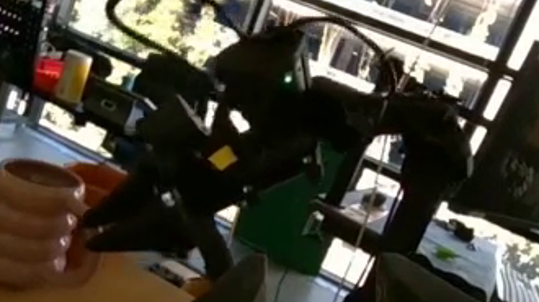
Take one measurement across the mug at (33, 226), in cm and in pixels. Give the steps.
Actual size ≈ 12.4 cm
Edge pixels: (33, 160), (33, 286)
Size in the image = 286 − 160 = 126 px
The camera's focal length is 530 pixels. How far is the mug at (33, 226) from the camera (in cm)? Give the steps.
Depth = focal length × actual size / size in the image = 530 × 12.4 / 126 = 52.2 cm
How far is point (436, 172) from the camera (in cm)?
65.9
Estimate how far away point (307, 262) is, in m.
3.485
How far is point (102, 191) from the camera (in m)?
0.579
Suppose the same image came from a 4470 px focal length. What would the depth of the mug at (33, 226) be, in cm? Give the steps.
Depth = focal length × actual size / size in the image = 4470 × 12.4 / 126 = 439.9 cm
